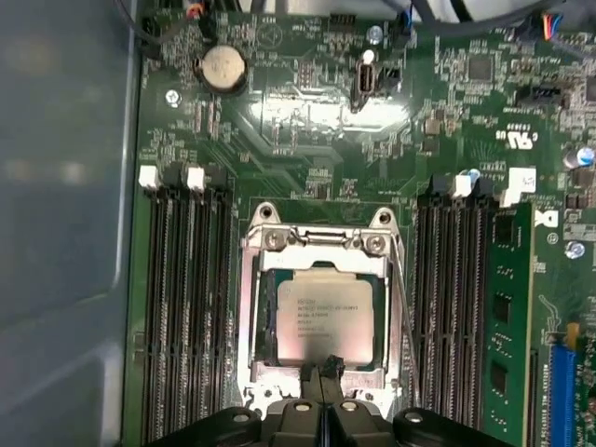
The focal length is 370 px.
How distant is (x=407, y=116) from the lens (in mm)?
178

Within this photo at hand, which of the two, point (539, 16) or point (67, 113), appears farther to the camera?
point (539, 16)

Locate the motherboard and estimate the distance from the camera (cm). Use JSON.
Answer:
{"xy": [307, 141], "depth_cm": 17.7}

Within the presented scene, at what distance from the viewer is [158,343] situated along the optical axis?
0.172 meters

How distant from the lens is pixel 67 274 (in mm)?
130

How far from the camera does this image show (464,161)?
0.583 feet

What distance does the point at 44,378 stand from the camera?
0.396ft

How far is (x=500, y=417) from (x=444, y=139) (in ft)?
0.418

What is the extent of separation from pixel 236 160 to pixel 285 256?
0.169ft

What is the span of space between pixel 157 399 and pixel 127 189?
0.325 ft

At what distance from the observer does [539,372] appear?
0.579ft

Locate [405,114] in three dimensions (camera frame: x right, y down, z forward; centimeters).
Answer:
(5.2, -5.5, 17.8)

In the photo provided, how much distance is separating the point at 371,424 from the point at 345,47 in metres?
0.161

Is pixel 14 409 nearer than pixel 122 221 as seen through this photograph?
Yes

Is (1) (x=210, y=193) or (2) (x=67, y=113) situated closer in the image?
(2) (x=67, y=113)

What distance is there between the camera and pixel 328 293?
0.549ft

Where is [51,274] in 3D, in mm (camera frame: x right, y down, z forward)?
(-81, 15, 121)

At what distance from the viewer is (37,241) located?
4.47 inches
